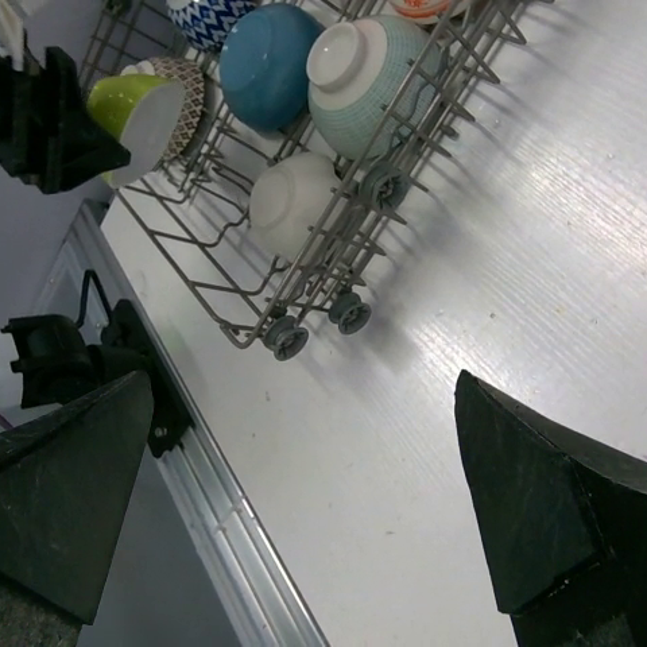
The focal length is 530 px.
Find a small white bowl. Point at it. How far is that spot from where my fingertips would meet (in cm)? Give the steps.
Where the fingertips would meet: at (300, 386), depth ≈ 14.9 cm
Small white bowl: at (291, 192), depth ≈ 42.6 cm
Ahead = object depth - fingertip depth = 42.6 - 14.9 = 27.7 cm
Right of the fingertips ≈ -1.7 cm
Down from the fingertips ≈ -12.2 cm
Distance = √(ahead² + right² + down²) = √(27.7² + (-1.7)² + (-12.2)²) = 30.3 cm
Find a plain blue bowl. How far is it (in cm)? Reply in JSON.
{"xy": [264, 53], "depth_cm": 45.6}
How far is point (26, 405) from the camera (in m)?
0.502
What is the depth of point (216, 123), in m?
0.575
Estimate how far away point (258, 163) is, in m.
0.530
